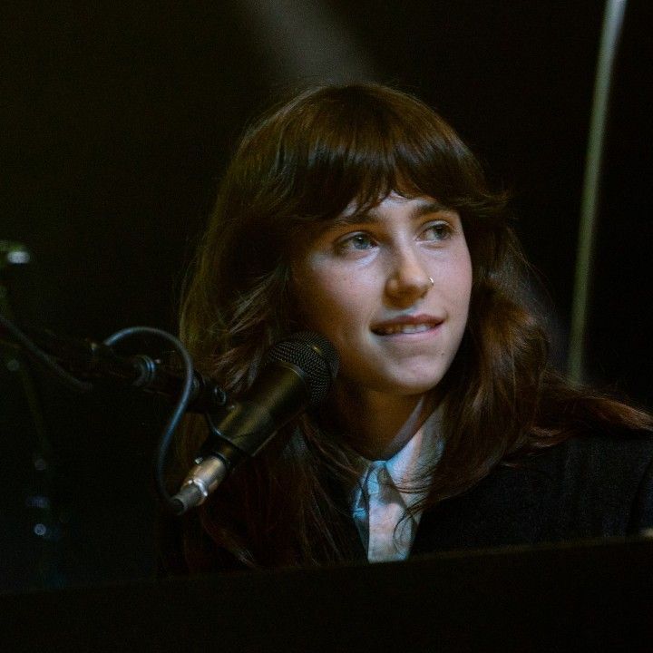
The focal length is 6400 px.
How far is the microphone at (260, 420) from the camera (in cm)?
431.1
